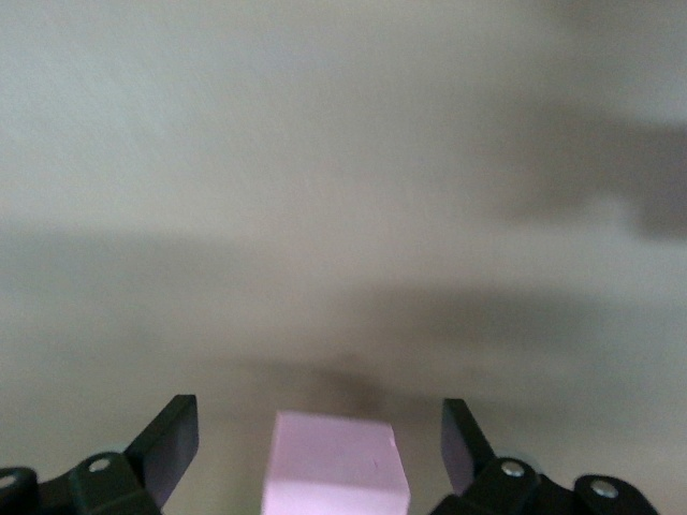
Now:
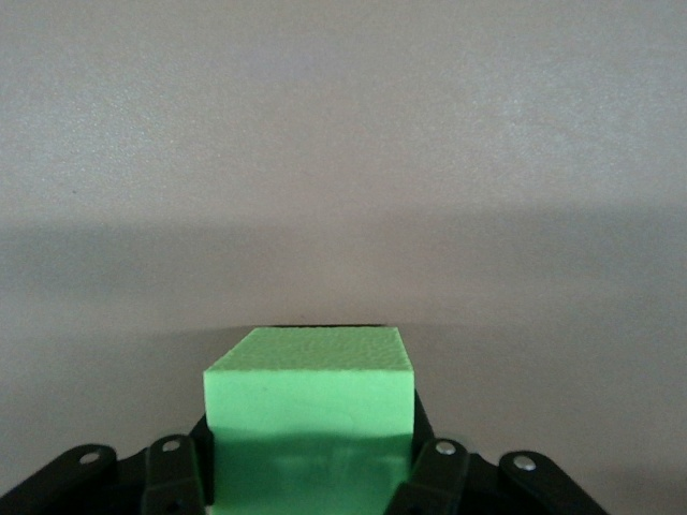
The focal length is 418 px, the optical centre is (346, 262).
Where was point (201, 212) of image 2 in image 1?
[279, 77]
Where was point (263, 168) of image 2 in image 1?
[338, 51]
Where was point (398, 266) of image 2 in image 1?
[431, 152]
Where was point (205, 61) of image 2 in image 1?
out of view
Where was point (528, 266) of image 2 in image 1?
[533, 172]
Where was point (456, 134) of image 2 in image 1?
[494, 53]
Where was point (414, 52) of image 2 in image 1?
out of view
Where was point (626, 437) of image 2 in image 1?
[589, 334]
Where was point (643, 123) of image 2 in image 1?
[637, 73]
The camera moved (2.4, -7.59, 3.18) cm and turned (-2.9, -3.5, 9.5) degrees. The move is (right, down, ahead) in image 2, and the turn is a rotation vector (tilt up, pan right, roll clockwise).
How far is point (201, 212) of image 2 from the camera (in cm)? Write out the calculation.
In image 1: (279, 77)
Lens distortion: small
Without the rotation = (279, 77) rotated by (2.9, 3.5, -9.5) degrees = (272, 65)
Disparity in y = 65 − 212 = -147 px
Pixels from centre = 65 − 262 = -197 px
Depth = (focal length × move down − pixels from centre × move ahead) ÷ disparity = (418 × (-7.59) − (-197) × 3.18) ÷ (-147) = (-3172.62 − (-626.46)) ÷ (-147) = -2546.16 ÷ (-147) = 17.3 cm
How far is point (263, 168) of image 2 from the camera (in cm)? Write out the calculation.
In image 1: (338, 51)
Lens distortion: small
Without the rotation = (338, 51) rotated by (2.9, 3.5, -9.5) degrees = (326, 26)
Disparity in y = 26 − 168 = -142 px
Pixels from centre = 26 − 262 = -236 px
Depth = (focal length × move down − pixels from centre × move ahead) ÷ disparity = (418 × (-7.59) − (-236) × 3.18) ÷ (-142) = (-3172.62 − (-750.48)) ÷ (-142) = -2422.14 ÷ (-142) = 17.1 cm
